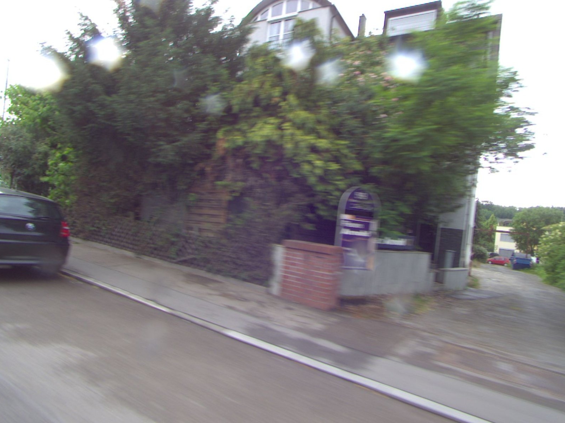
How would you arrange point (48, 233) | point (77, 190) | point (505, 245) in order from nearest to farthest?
1. point (48, 233)
2. point (77, 190)
3. point (505, 245)

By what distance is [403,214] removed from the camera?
8293mm

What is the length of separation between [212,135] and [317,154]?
8.01ft

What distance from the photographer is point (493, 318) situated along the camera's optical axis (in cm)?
847

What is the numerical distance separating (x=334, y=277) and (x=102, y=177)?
7.31 m

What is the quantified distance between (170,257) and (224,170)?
2355 millimetres

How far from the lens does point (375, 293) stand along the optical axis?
9163mm

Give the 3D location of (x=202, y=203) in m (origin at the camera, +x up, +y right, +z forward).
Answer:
(0.16, -1.82, 7.93)

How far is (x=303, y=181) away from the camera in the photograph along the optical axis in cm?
671

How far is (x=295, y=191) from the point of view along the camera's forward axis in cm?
681

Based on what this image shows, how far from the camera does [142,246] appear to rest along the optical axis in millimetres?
8626

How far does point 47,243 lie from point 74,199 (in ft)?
16.8

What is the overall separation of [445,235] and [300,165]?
36.6 feet

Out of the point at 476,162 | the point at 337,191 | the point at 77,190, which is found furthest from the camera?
the point at 476,162

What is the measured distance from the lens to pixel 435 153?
21.1 ft

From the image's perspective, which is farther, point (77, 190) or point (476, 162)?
point (476, 162)

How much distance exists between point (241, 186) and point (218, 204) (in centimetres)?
114

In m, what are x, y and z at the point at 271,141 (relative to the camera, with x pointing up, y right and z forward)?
(1.25, -0.20, 6.48)

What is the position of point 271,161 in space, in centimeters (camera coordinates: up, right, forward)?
(93, -22, 673)

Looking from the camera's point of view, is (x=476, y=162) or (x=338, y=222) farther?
(x=476, y=162)

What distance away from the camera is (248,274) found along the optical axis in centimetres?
685

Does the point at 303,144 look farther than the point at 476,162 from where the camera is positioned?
No

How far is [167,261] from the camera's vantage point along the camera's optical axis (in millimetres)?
8139
